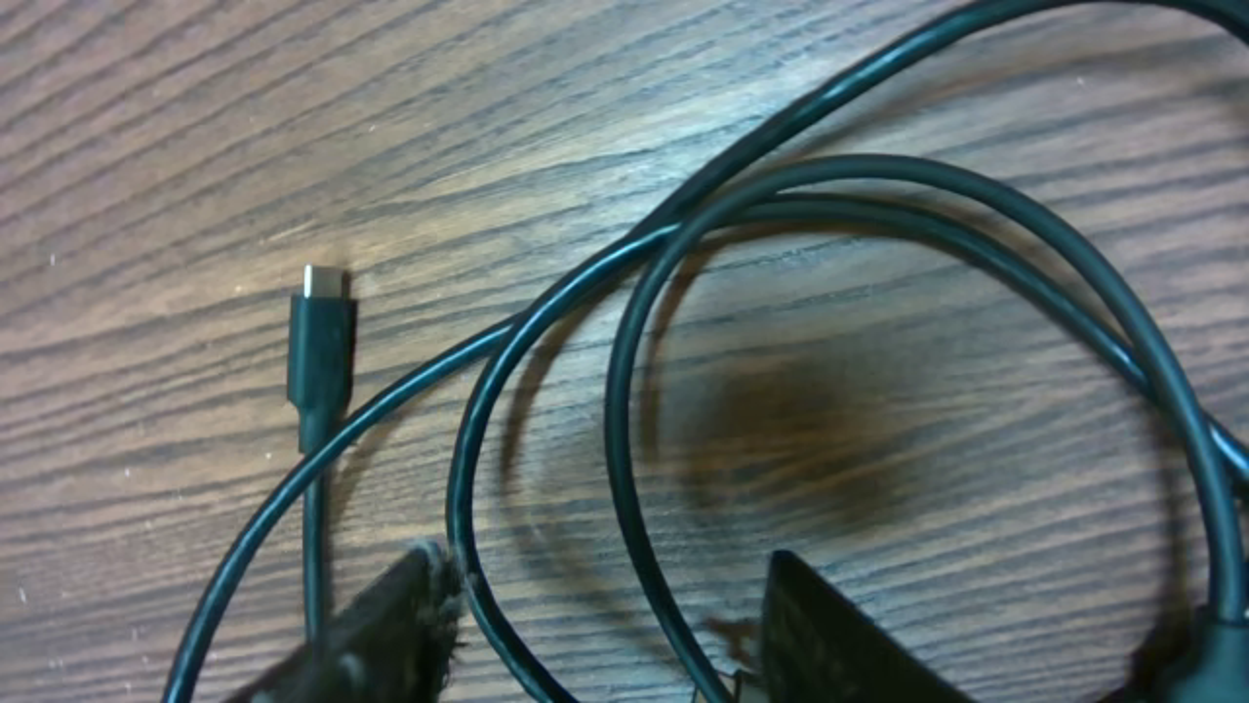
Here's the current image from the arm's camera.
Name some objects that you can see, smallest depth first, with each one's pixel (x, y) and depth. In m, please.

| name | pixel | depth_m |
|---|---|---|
| black USB-C cable | [1214, 668] | 0.104 |
| black cable | [508, 340] | 0.126 |

